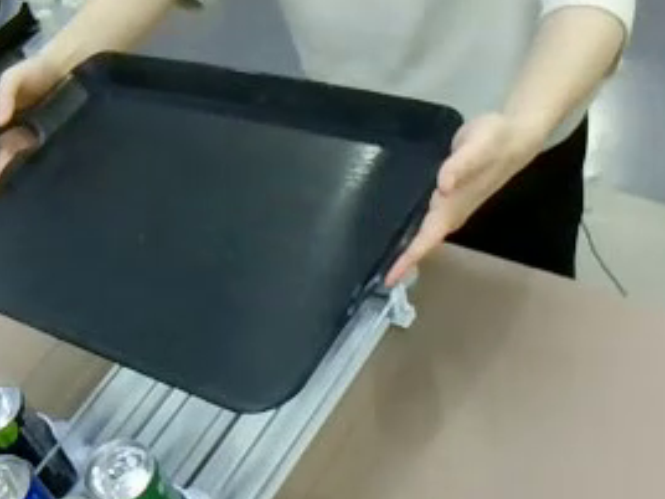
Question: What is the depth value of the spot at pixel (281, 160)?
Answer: Depth: 26.8 inches.

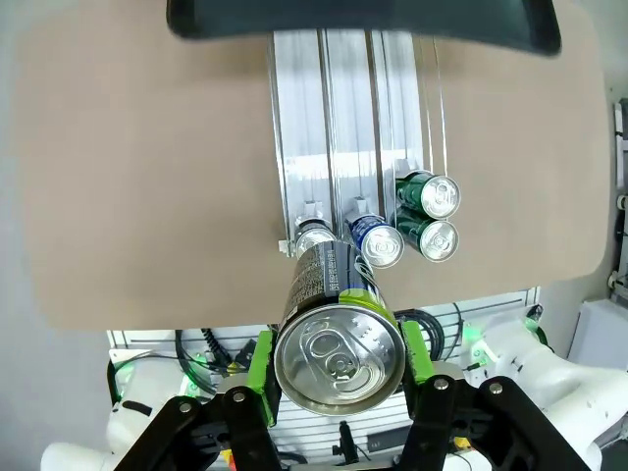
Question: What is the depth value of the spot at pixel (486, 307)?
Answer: Depth: 30.2 inches.

